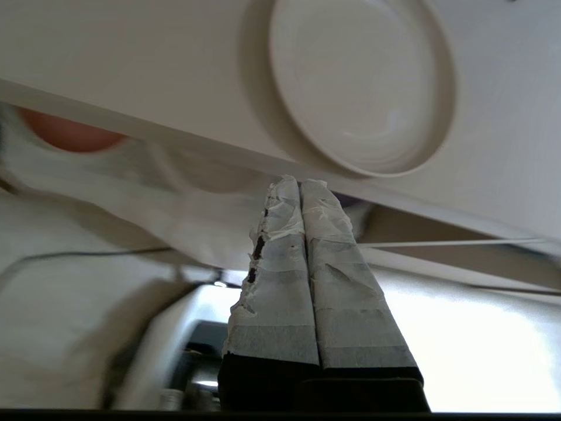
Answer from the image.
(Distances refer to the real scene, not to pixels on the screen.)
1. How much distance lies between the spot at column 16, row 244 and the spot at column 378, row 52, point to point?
101.5 cm
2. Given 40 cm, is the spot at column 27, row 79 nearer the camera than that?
yes
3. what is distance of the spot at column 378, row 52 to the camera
37.3 cm
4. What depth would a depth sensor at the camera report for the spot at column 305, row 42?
33.7 cm
